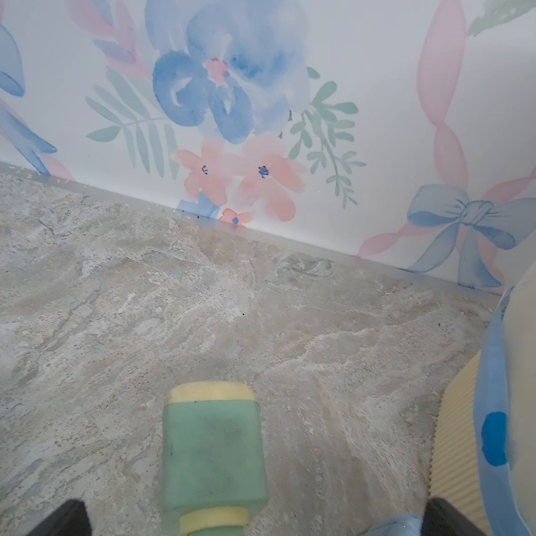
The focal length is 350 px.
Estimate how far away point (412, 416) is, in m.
0.307
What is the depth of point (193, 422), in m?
0.187
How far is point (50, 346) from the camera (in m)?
0.282
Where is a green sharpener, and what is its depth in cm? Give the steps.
Location: (212, 460)
Endpoints: (162, 488), (267, 490)
Apparent size = sqrt((267 - 162)**2 + (490 - 488)**2) = 105 px
Real size ~ 5.1 cm
Distance from the camera = focal length * real size / apparent size = 350 * 5.1 / 105 = 17.0 cm
